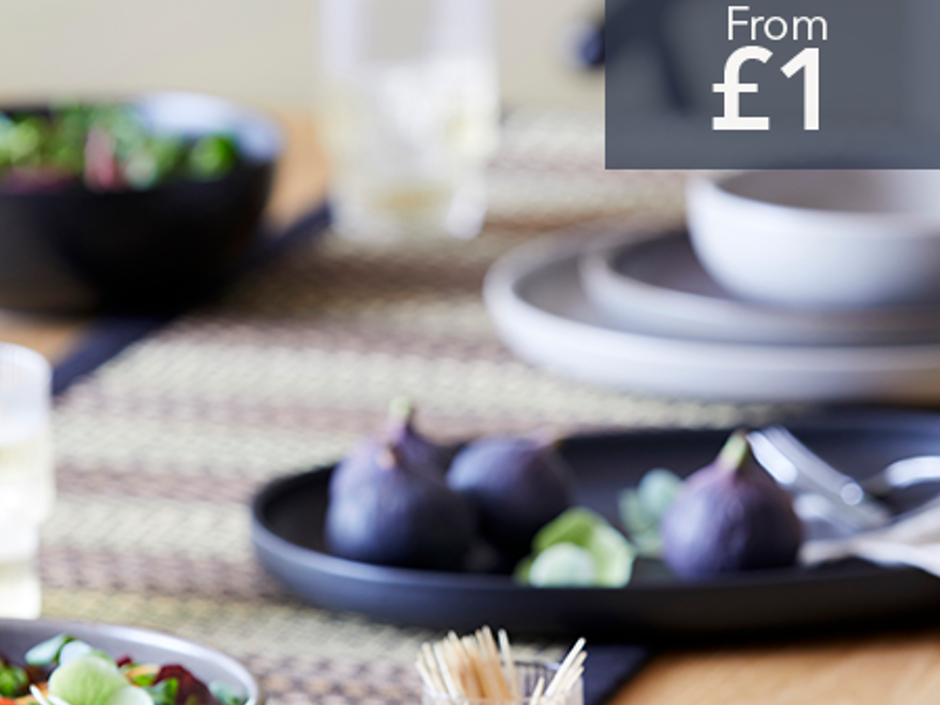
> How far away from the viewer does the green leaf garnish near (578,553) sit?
approx. 1107 mm
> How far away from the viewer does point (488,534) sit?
approx. 1155 mm
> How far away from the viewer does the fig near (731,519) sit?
approx. 1095 mm
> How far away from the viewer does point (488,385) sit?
approx. 1458 mm
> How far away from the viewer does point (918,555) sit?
approx. 1101 mm
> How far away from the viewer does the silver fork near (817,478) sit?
approx. 1212 mm
